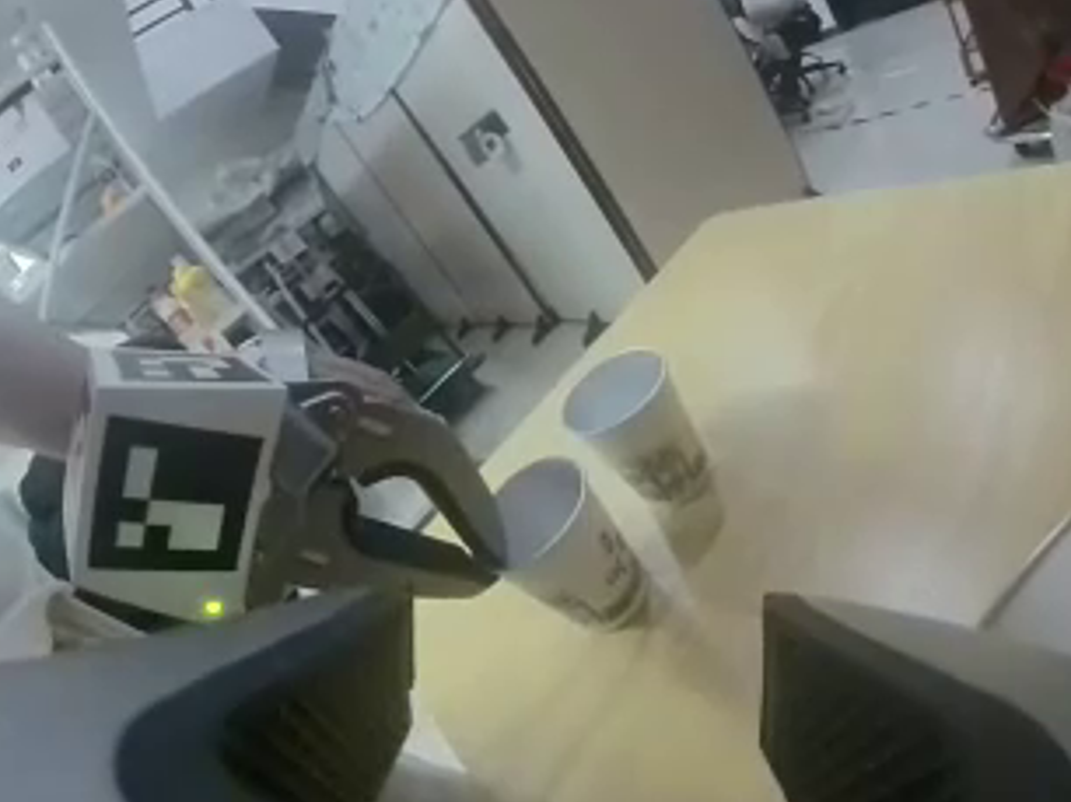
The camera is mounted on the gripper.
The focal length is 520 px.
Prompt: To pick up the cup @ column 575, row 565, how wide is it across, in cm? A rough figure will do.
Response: about 6 centimeters

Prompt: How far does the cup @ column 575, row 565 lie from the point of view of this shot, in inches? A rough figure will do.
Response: about 10 inches

